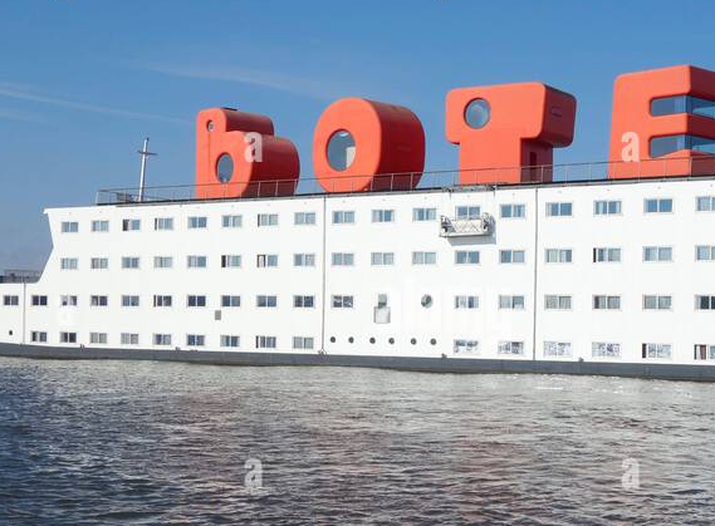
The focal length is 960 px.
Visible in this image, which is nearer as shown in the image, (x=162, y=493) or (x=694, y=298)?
(x=162, y=493)

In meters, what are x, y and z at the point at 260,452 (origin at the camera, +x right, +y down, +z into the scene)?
(-2.92, 5.77, 29.20)

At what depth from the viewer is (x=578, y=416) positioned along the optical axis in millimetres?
39089

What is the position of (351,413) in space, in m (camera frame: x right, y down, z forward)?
(-0.25, 6.38, 40.48)

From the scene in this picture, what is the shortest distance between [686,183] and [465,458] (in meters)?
39.9

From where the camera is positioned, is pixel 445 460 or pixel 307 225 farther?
pixel 307 225

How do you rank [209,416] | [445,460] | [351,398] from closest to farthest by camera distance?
1. [445,460]
2. [209,416]
3. [351,398]

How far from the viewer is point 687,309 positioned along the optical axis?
60.1 metres

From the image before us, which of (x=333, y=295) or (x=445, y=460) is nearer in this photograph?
(x=445, y=460)

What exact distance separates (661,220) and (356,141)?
24.5 metres

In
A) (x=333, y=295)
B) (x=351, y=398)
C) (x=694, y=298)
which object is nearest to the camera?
(x=351, y=398)

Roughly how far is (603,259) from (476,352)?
10.8 metres

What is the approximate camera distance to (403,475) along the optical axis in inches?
970

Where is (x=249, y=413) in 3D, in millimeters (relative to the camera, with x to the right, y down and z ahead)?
(-4504, 6357, 40612)

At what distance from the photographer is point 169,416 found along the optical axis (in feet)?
131

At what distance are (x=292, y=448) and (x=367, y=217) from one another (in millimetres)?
43507

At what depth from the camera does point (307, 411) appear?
41.5 meters

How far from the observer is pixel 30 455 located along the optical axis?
29069 mm

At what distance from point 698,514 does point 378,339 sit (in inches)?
2021

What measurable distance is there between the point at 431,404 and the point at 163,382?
69.2 feet

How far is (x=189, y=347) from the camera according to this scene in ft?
257

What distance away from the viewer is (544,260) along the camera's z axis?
6560 centimetres

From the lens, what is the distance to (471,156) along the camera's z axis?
7083cm
